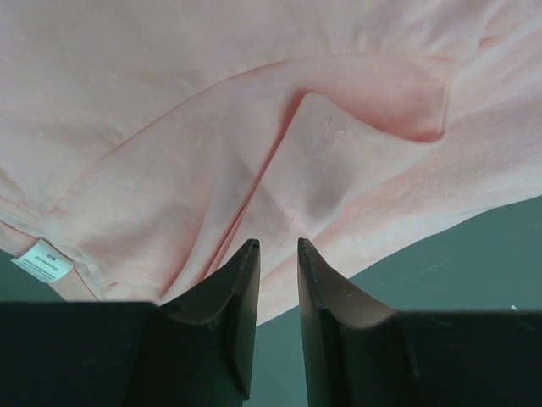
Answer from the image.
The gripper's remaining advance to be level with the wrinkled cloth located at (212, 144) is 40 millimetres.
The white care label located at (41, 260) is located 152 millimetres from the end effector's fingertips.
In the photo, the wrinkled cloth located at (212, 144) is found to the left of the gripper.
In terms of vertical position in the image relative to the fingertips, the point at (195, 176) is further up.
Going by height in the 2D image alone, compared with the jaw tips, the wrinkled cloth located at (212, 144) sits higher.
